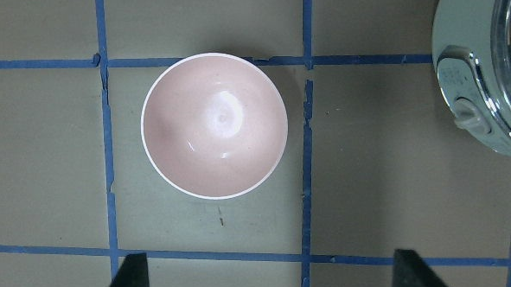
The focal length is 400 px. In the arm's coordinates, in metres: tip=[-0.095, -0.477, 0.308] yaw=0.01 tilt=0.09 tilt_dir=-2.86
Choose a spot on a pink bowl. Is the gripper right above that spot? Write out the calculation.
Pink bowl: at (213, 122)
Spot straight below the gripper: (271, 140)
Error right in the picture: about -0.067 m
Error up in the picture: about 0.013 m
Picture right, in the arm's axes = (cos(yaw), sin(yaw)) = (cos(0.01), sin(0.01)) = (1.000, 0.010)
Picture up, in the arm's axes = (-sin(yaw), cos(yaw)) = (-0.010, 1.000)
Move = error right * picture right + error up * picture up = -0.067 * (1.000, 0.010) + 0.013 * (-0.010, 1.000) = (-0.067, 0.012) m
Target = tip + move = (-0.095, -0.477) + (-0.067, 0.012) = (-0.162, -0.465) m
Length of the move = sqrt((-0.067)^2 + 0.012^2) = 0.068 m
Lined up (within 0.02 m)? 0.068 >= 0.02, so no
